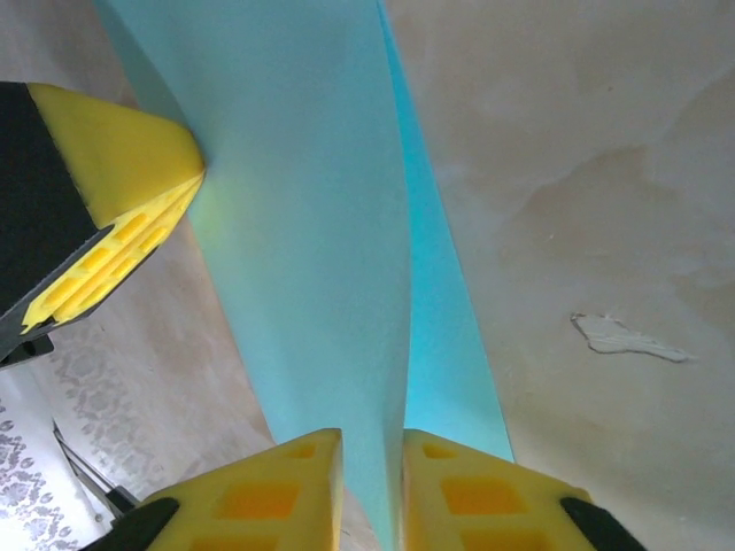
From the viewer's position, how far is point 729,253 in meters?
0.061

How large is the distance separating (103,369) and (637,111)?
0.343 metres

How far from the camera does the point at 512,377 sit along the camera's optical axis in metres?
0.092

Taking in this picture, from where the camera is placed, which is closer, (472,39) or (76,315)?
(472,39)

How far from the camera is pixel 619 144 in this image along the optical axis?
0.064m

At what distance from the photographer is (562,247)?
0.075m

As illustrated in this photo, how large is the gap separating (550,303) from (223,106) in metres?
0.094

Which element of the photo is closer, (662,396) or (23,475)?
(662,396)

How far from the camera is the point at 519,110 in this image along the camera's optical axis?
0.071 m

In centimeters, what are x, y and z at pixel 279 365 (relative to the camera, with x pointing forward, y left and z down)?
(14.9, 2.9, 2.8)

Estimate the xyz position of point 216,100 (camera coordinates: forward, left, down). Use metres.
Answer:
(0.119, 0.040, -0.048)

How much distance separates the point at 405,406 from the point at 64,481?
72.0cm

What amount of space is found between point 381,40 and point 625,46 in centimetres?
4.1

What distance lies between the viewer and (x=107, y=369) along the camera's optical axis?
0.303 metres

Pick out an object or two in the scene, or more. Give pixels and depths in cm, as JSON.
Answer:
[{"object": "small white fleck", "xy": [626, 336], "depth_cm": 7.4}, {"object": "paper", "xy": [309, 230], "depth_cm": 11.3}]

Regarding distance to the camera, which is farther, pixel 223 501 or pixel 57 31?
pixel 57 31

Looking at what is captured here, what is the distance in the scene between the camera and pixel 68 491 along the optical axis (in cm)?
63.3

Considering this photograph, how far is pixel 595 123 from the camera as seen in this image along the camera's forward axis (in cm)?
6.5
